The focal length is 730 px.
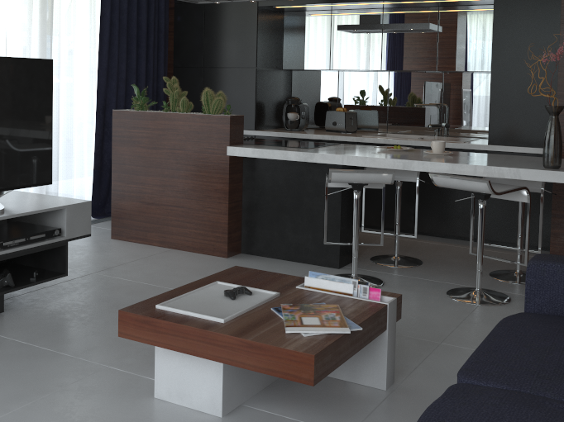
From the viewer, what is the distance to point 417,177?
185 inches

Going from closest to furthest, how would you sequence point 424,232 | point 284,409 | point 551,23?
point 284,409 → point 551,23 → point 424,232

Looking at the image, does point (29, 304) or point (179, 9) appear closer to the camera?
point (29, 304)

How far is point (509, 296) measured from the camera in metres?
4.30

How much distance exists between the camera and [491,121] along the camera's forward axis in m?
5.50

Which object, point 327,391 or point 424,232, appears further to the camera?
point 424,232

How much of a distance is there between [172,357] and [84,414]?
36cm

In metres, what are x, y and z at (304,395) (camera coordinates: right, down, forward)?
(0.09, 0.70, 2.89)

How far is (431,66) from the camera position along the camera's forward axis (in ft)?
20.1

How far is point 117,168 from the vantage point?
5.35 m

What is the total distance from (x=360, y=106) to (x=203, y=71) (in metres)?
1.49

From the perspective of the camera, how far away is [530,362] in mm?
2425

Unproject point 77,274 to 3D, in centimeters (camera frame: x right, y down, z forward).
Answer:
(-124, 38, 447)

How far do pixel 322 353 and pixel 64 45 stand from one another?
428cm

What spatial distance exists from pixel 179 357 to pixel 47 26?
3.74m

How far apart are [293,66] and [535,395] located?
16.3 ft

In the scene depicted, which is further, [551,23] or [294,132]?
[294,132]

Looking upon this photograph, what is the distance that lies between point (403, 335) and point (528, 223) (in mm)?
1140

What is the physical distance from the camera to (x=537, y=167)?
13.2ft

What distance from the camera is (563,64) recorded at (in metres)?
5.06

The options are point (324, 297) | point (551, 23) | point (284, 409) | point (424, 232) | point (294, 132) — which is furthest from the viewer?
point (294, 132)

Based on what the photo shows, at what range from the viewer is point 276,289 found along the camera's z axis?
305 centimetres

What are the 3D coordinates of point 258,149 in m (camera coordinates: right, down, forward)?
(-0.15, -0.40, 4.71)
